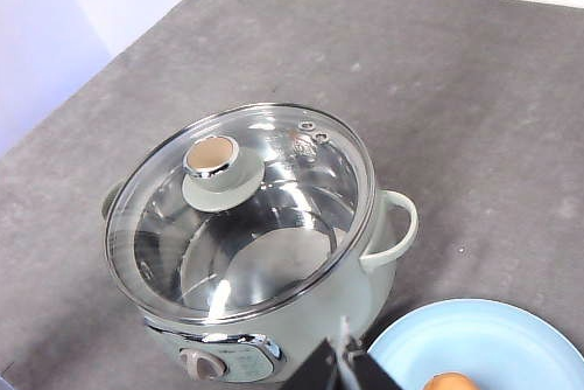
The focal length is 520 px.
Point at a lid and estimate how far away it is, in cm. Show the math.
Position in the image: (250, 179)
Endpoints: (114, 276), (365, 150)
Apparent size = √((365 - 114)² + (276 - 150)²) = 281 px
Physical size ≈ 23.9 cm
Depth = focal length × physical size / apparent size = 520 × 23.9 / 281 = 44.2 cm
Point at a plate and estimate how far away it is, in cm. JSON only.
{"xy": [526, 367], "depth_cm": 45.0}
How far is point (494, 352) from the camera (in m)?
0.463
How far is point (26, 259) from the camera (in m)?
0.661
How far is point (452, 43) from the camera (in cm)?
73.1
